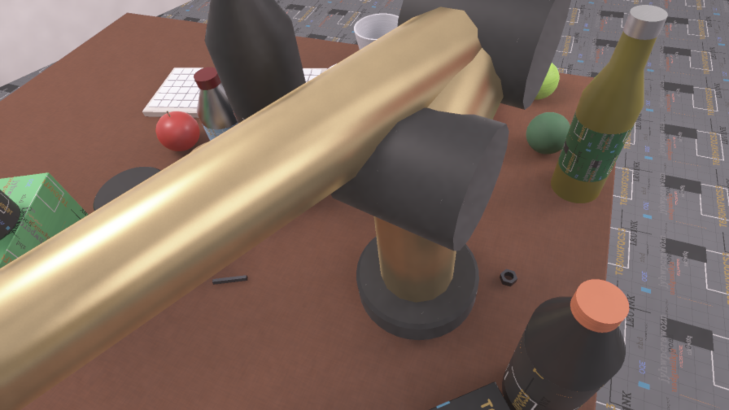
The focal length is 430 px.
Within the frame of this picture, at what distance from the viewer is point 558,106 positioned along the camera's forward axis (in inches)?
26.08

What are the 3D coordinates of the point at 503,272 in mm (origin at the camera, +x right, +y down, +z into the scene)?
(155, 75, 482)

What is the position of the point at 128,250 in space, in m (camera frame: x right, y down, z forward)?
(-0.135, 0.026, 0.247)

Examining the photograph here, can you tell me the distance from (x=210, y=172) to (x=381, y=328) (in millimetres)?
270

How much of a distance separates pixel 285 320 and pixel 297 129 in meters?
0.271

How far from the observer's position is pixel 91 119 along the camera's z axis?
0.754 meters

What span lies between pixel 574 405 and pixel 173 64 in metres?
0.860

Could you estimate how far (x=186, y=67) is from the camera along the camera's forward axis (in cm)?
80.8

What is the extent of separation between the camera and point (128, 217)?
253 mm

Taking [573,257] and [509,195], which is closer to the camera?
[573,257]

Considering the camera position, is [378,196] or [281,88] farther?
[281,88]

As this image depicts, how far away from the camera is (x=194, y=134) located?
2.152ft

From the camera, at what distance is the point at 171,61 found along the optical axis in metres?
0.855

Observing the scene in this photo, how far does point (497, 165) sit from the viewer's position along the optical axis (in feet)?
1.110

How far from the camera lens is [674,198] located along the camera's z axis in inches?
62.75

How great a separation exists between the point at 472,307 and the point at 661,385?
110.4 cm

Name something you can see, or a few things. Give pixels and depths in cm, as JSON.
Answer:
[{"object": "nut", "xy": [510, 274], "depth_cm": 48.4}, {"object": "bottle", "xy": [568, 350], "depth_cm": 28.5}]

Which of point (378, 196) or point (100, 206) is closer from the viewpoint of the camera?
point (378, 196)
